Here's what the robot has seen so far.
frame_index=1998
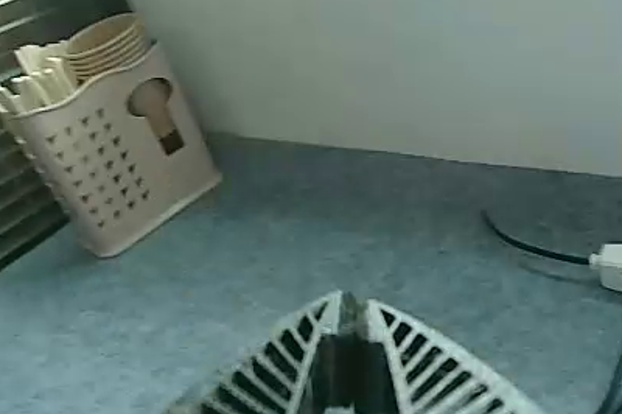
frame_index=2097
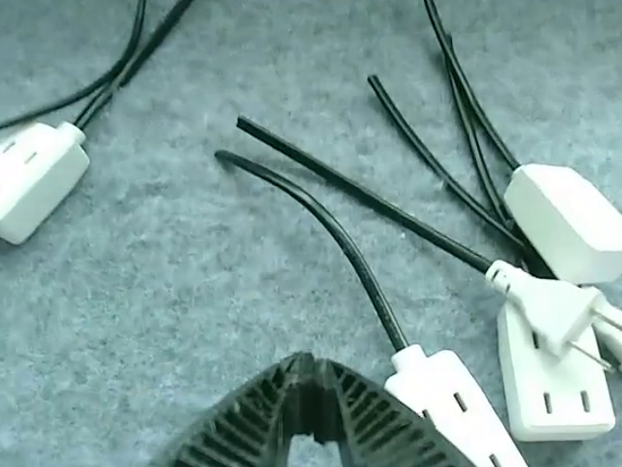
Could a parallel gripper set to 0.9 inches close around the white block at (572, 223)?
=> No.
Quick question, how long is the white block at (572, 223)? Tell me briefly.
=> Probably 2.2 inches.
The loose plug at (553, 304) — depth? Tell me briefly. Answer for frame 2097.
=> It's roughly 6.7 inches from the lens.
